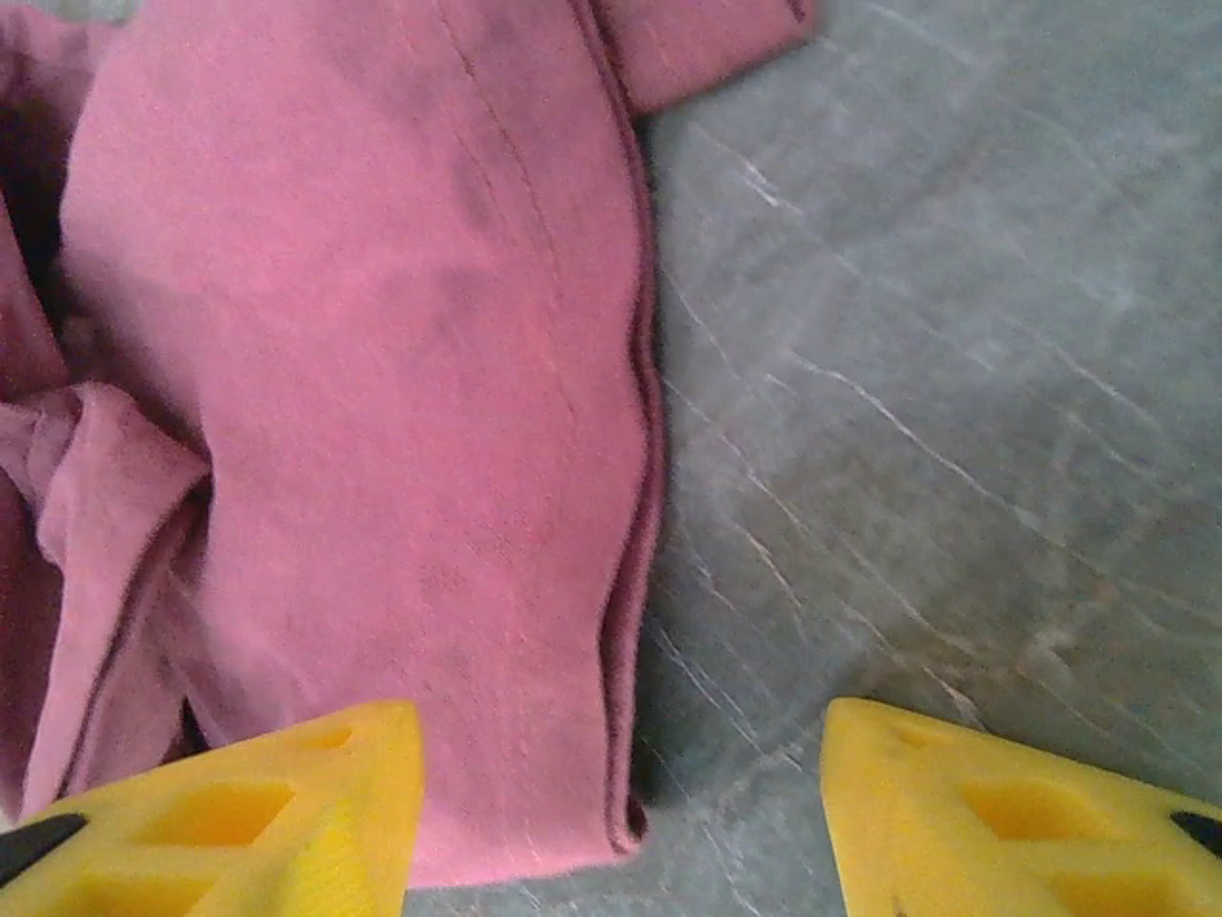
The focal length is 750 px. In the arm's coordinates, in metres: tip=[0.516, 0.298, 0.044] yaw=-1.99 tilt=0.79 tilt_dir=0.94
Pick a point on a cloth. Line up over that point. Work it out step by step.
Cloth: pixel (333, 405)
Going straight down, the gripper lands at: (710, 673)
Gap right in the image ≈ -0.084 m
Gap up in the image ≈ 0.027 m
Image right, in the arm's axes = (cos(yaw), sin(yaw)) = (cos(-1.99), sin(-1.99)) = (-0.407, -0.913)
Image up, in the arm's axes = (-sin(yaw), cos(yaw)) = (0.913, -0.407)
Move = gap right × image right + gap up × image up = -0.084 × (-0.407, -0.913) + 0.027 × (0.913, -0.407) = (0.059, 0.066) m
Target = tip + move = (0.516, 0.298) + (0.059, 0.066) = (0.575, 0.364) m
Distance to move = √(0.059² + 0.066²) = 0.089 m
Lined up to begin with (within 0.02 m)? 0.089 ≥ 0.02, so no
